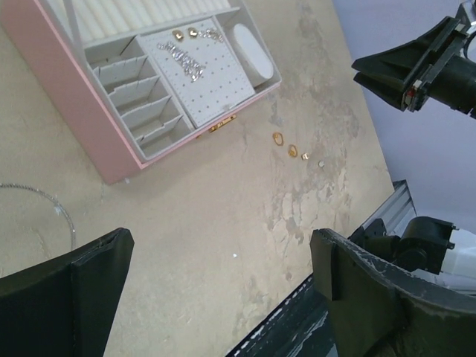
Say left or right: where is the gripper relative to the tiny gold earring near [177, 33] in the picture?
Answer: Right.
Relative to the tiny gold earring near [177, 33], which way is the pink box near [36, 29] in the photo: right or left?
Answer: Left.
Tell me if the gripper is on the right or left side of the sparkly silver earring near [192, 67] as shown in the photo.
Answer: Right.
